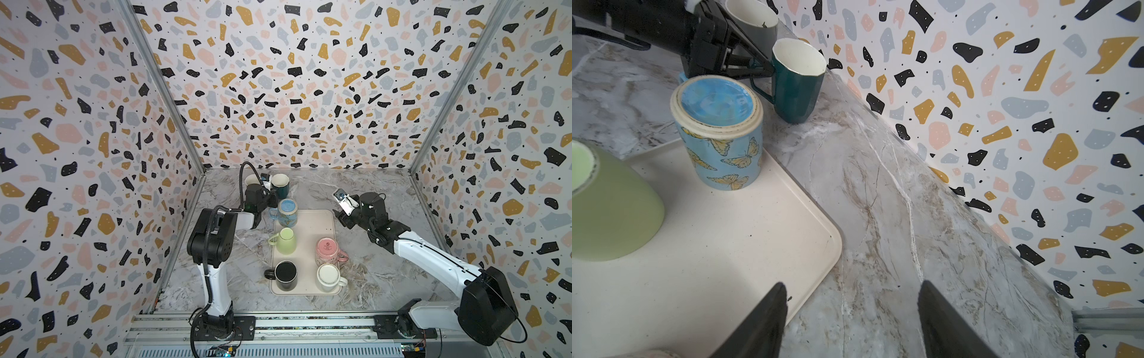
gap fingertips the tray seen at (x=757, y=232) ... 220 mm
